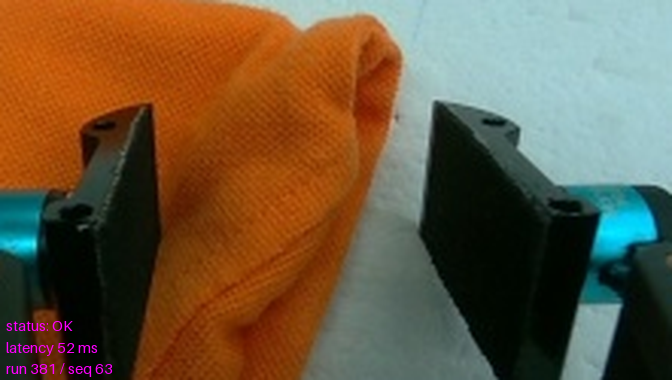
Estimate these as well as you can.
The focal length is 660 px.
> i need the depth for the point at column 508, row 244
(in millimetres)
About 80mm.
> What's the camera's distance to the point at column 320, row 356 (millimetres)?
About 104mm.
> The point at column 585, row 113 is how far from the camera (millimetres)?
About 124mm.
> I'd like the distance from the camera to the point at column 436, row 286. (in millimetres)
About 110mm.
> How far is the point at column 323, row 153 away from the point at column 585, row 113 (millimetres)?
About 48mm.
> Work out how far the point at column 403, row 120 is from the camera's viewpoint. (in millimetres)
About 120mm.
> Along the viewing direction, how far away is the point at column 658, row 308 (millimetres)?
About 68mm.
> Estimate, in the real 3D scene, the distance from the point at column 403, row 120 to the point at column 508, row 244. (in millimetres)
About 45mm.
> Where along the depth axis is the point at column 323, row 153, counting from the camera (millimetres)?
About 109mm.
